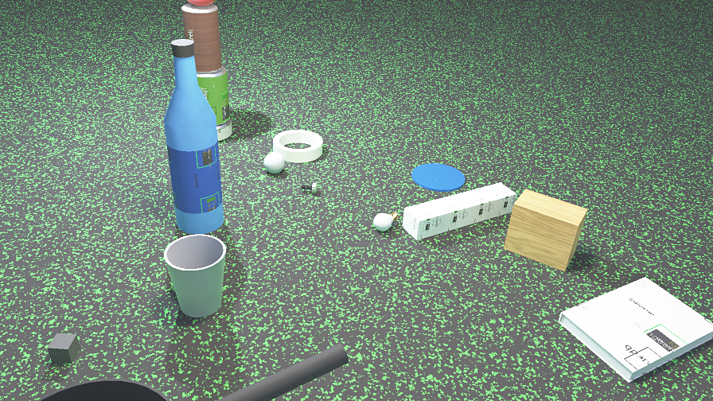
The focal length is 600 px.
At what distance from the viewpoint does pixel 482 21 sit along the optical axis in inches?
84.54

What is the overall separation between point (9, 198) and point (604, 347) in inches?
37.96

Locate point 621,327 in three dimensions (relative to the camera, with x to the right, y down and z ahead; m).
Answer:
(0.356, 0.171, 0.805)

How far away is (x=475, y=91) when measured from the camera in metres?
1.562

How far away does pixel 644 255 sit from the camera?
98.1cm

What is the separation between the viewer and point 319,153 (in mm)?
1205

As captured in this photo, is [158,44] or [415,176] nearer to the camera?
[415,176]

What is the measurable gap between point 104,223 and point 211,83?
352mm

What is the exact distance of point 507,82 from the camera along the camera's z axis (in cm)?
163.0

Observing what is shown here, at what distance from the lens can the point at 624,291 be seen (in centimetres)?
86.9

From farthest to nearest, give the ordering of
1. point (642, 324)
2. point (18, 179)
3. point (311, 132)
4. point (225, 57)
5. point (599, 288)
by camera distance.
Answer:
point (225, 57)
point (311, 132)
point (18, 179)
point (599, 288)
point (642, 324)

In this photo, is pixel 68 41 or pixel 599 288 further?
pixel 68 41

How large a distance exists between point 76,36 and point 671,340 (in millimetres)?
1711

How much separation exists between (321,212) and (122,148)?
45.4 centimetres

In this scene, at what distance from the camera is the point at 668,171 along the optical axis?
4.059ft

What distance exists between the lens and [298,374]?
585mm

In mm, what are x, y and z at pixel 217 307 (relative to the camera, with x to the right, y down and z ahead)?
(-189, 146, 815)
